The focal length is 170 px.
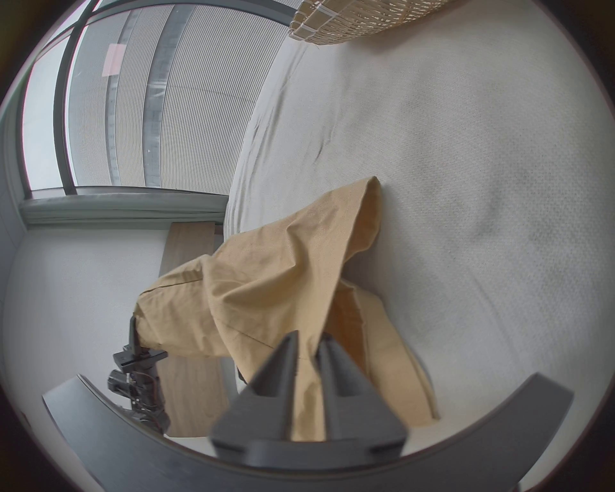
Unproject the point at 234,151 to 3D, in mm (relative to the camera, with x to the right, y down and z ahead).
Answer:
(-532, -702, 1057)

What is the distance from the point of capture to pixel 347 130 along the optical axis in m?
0.141

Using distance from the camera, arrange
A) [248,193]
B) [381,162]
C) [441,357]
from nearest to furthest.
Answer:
[441,357]
[381,162]
[248,193]

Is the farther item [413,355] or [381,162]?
[381,162]

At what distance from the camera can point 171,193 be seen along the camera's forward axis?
1016 millimetres

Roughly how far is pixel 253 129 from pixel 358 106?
68.8 centimetres

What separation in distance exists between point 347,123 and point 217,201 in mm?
1357

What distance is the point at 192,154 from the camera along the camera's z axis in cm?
96.6

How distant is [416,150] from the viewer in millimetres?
87

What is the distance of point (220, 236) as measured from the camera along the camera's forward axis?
138.2cm

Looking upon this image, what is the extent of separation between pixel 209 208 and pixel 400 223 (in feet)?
4.788

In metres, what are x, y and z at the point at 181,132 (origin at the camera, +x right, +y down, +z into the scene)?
(-0.861, -0.782, 0.818)

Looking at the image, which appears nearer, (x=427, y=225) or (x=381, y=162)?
(x=427, y=225)

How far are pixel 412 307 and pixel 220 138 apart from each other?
1.359m

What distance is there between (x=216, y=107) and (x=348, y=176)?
1.234 metres

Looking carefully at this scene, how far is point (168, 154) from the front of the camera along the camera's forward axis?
2.898ft

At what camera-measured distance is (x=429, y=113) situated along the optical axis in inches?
2.91

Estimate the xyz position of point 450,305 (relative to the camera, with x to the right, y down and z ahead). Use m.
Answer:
(0.081, 0.033, 0.072)

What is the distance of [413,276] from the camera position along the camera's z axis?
0.095m

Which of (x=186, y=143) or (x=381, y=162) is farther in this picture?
(x=186, y=143)

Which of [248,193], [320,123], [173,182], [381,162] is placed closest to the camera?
[381,162]

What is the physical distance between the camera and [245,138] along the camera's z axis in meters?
0.854

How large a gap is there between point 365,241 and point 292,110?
0.299 m
